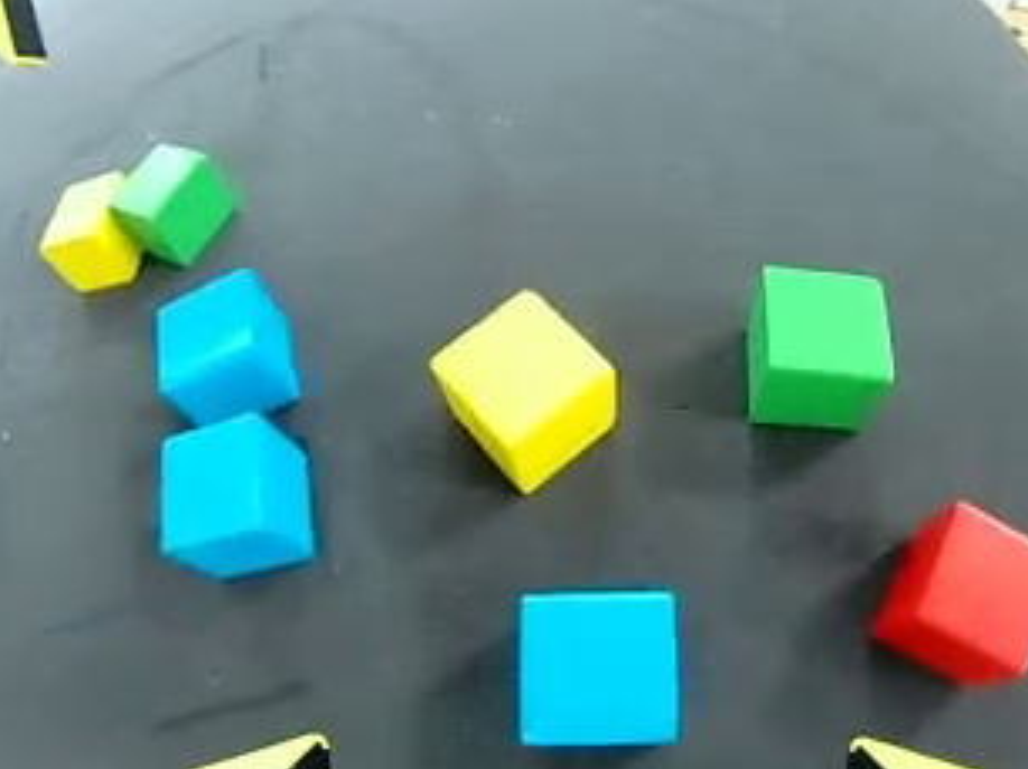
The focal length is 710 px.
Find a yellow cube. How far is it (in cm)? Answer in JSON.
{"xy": [522, 377], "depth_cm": 15.5}
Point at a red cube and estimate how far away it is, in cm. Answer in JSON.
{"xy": [969, 602], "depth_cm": 13.3}
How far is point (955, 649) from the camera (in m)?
0.14
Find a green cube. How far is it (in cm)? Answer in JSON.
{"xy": [818, 324], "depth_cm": 15.6}
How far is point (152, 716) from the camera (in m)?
0.16
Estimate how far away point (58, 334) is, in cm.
21.0
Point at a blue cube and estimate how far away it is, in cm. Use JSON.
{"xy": [596, 646], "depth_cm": 13.6}
